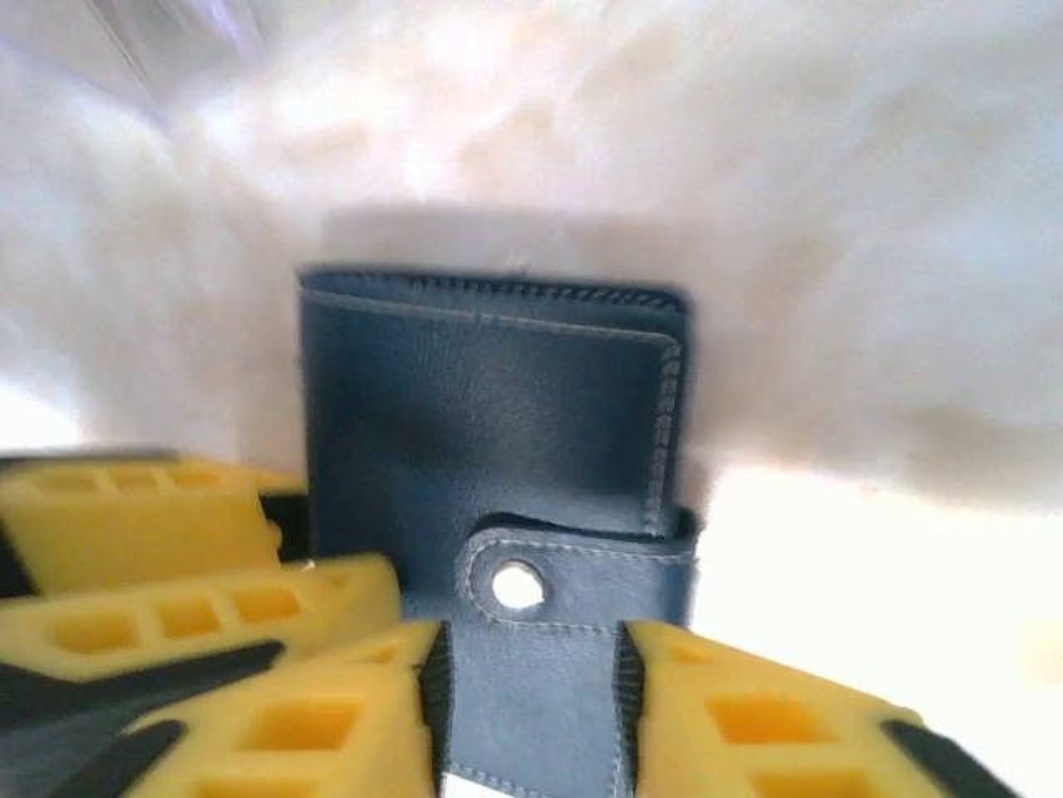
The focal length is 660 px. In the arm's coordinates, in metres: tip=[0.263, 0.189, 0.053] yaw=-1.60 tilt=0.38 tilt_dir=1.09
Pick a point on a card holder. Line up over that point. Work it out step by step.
Card holder: at (492, 416)
Spot straight below the gripper: (587, 560)
Error right in the picture ≈ -0.019 m
Error up in the picture ≈ 0.024 m
Picture right, in the arm's axes = (cos(yaw), sin(yaw)) = (cos(-1.60), sin(-1.60)) = (-0.029, -1.000)
Picture up, in the arm's axes = (-sin(yaw), cos(yaw)) = (1.000, -0.029)
Move = error right · picture right + error up · picture up = -0.019 · (-0.029, -1.000) + 0.024 · (1.000, -0.029) = (0.025, 0.018) m
Goal = tip + move = (0.263, 0.189) + (0.025, 0.018) = (0.288, 0.207) m
Length of the move = √(0.025² + 0.018²) = 0.031 m
Already lined up (within 0.02 m)? 0.031 ≥ 0.02, so no
